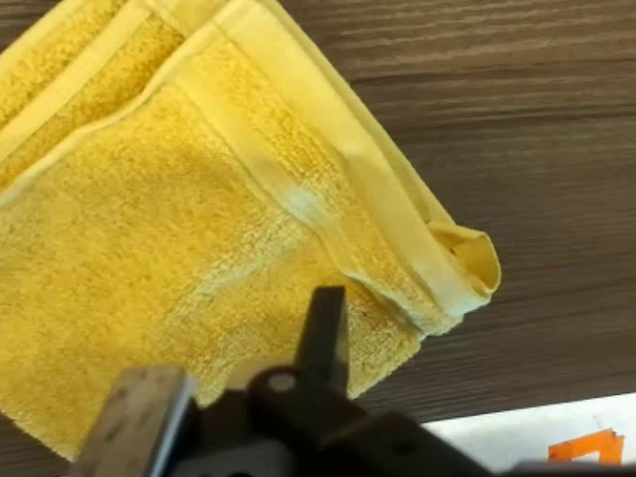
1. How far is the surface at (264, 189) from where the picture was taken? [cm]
The depth is 23.7cm.
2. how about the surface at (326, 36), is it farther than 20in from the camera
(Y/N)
N.
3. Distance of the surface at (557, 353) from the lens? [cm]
I'd say 30.8cm.
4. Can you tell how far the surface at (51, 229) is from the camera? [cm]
It's 24.7cm away.
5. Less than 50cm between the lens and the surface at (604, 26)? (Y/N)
Y.
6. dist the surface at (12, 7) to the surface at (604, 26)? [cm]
Estimated: 20.0cm.
